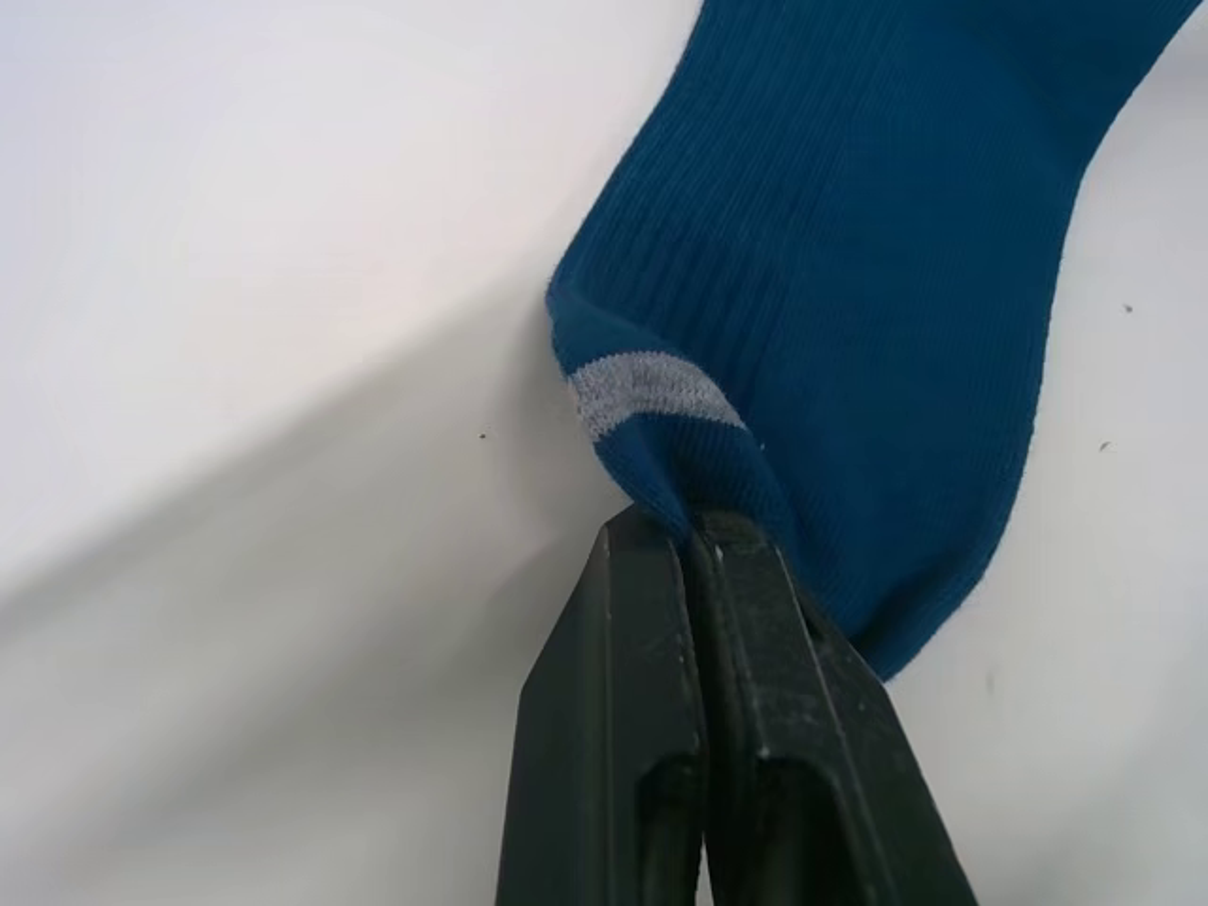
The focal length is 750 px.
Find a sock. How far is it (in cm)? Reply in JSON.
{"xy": [803, 284], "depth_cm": 11.4}
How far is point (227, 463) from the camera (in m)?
0.097
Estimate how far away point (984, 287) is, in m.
0.121
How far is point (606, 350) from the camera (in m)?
0.090
